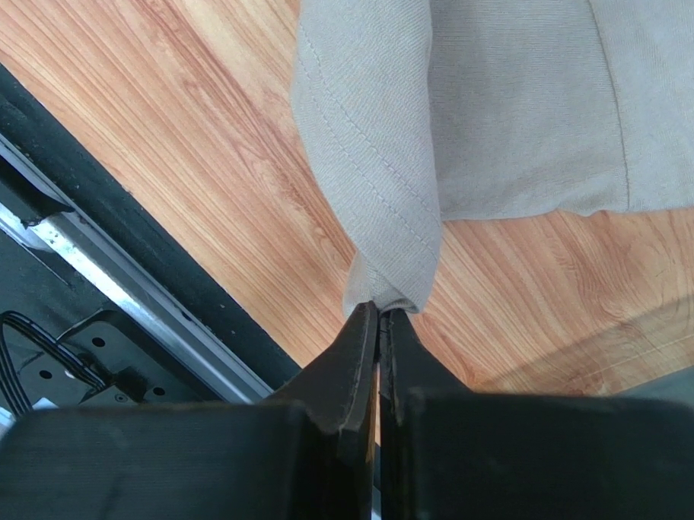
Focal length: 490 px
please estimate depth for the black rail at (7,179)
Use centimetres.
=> 21.6
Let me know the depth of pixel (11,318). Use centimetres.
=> 24.6
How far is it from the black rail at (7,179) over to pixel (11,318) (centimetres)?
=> 7.1
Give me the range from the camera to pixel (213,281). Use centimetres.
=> 25.5
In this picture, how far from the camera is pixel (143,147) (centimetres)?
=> 20.4
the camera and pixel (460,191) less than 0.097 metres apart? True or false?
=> False
